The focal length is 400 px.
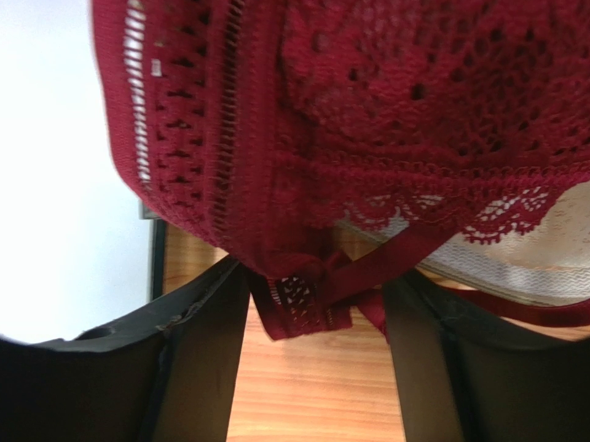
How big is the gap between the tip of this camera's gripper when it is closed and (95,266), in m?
0.083

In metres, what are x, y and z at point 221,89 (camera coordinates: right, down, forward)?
(-0.013, -0.024, 0.072)

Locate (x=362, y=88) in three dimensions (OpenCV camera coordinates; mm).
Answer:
(12, -24, 70)

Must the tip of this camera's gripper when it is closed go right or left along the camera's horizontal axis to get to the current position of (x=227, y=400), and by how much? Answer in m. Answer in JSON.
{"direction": "left", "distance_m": 0.027}

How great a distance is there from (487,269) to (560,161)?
81 mm

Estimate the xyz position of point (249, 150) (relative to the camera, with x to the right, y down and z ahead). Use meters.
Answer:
(-0.008, -0.013, 0.076)

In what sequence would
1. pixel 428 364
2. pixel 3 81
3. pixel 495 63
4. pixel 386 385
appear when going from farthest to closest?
1. pixel 386 385
2. pixel 3 81
3. pixel 428 364
4. pixel 495 63

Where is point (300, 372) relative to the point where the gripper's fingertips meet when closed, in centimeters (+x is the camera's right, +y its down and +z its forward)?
(-0.5, 4.9, 2.3)

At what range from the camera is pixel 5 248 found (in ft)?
0.463

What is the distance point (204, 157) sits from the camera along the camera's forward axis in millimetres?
77

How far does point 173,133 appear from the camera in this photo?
0.250 feet

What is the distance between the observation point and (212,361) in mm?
103

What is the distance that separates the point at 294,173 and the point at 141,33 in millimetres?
37

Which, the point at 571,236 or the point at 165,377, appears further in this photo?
the point at 571,236

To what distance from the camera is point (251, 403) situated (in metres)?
0.179

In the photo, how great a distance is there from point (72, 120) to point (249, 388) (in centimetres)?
13.0

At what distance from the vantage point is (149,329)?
8.1 centimetres

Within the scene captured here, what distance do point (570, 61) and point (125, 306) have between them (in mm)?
159

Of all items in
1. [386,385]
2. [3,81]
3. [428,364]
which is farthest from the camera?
[386,385]

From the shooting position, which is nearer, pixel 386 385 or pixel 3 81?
pixel 3 81

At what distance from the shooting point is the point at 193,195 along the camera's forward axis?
82mm

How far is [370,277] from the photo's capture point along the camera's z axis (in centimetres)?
12.0

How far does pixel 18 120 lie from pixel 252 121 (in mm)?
106

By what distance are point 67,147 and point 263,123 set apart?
0.101 meters

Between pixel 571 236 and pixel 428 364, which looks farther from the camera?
pixel 571 236

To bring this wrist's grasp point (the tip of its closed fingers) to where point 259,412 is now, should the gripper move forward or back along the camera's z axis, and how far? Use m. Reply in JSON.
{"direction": "forward", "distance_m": 0.029}

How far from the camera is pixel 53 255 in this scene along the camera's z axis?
0.147 meters
